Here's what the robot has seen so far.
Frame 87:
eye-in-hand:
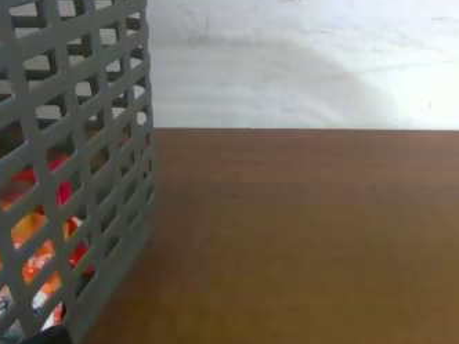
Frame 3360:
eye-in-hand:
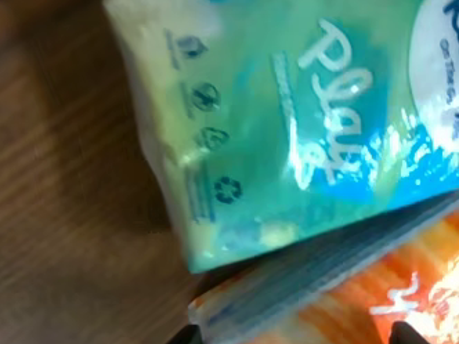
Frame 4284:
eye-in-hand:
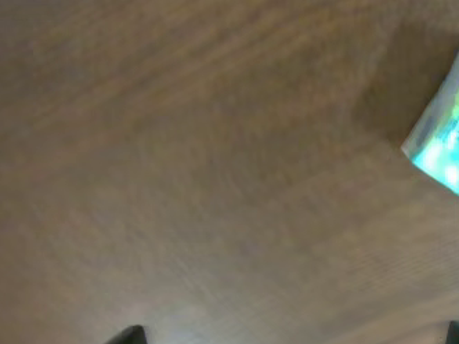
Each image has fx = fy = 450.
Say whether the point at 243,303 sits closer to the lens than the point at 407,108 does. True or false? false
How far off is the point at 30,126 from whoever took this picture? The camera is separated from the point at 30,126 by 21.2 cm.
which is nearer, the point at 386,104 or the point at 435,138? Measured from the camera, the closer of the point at 386,104 and the point at 435,138 is the point at 435,138.
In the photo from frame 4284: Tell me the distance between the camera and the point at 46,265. The distance between the lens and the point at 46,265 is 22.5 cm.
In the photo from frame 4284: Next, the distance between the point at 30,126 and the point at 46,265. The point at 30,126 and the point at 46,265 are 6.6 cm apart.
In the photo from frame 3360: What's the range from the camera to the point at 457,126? In camera coordinates, the point at 457,126 has a depth of 8.9 cm.
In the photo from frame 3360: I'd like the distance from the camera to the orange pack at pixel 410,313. The orange pack at pixel 410,313 is at a depth of 9.5 cm.
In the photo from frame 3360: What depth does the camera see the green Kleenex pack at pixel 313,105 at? The distance between the camera and the green Kleenex pack at pixel 313,105 comes out to 8.1 cm.
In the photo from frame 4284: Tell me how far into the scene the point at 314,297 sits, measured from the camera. The point at 314,297 sits 20.0 cm from the camera.
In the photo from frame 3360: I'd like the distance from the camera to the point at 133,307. Seen from the camera, the point at 133,307 lies at a depth of 11.1 cm.
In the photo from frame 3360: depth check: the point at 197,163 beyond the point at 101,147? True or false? false
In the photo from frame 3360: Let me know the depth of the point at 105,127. In camera coordinates, the point at 105,127 has a depth of 10.3 cm.
